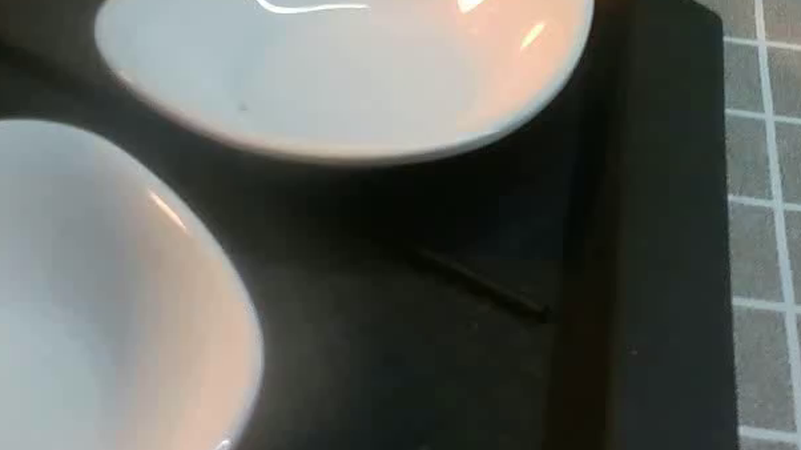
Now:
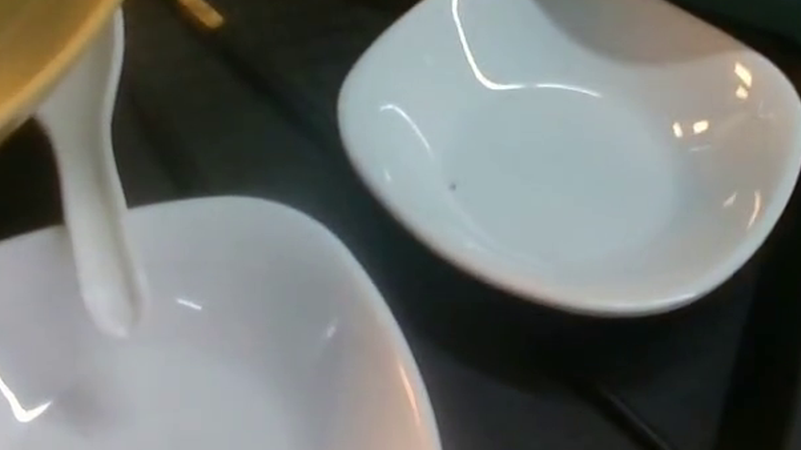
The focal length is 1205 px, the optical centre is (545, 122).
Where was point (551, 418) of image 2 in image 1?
[382, 292]
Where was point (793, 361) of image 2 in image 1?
[619, 174]
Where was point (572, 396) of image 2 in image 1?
[402, 268]
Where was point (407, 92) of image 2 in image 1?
[178, 17]
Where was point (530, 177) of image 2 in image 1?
[323, 87]
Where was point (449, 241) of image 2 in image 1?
[236, 131]
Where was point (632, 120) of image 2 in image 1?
[421, 20]
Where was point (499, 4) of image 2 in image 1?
out of view
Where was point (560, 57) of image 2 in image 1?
out of view
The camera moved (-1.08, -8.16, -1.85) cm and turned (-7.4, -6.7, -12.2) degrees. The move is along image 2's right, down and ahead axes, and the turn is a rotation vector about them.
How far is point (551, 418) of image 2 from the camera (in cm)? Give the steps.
In image 1: (382, 292)
Lens distortion: small
With the camera's turn undone = (382, 292) rotated by (7.4, 6.7, 12.2) degrees = (509, 113)
Disparity in y = 113 - 418 = -305 px
Pixels from centre = 113 - 122 = -9 px
Depth = (focal length * move down - pixels from centre * move ahead) / disparity = (1205 * (-8.16) - (-9) * (-1.85)) / (-305) = (-9832.8 - 16.65) / (-305) = -9849.45 / (-305) = 32.3 cm
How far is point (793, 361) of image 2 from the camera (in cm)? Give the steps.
In image 1: (619, 174)
Lens distortion: small
With the camera's turn undone = (619, 174) rotated by (7.4, 6.7, 12.2) degrees = (765, 49)
Disparity in y = 49 - 361 = -312 px
Pixels from centre = 49 - 122 = -73 px
Depth = (focal length * move down - pixels from centre * move ahead) / disparity = (1205 * (-8.16) - (-73) * (-1.85)) / (-312) = (-9832.8 - 135.05) / (-312) = -9967.85 / (-312) = 31.9 cm
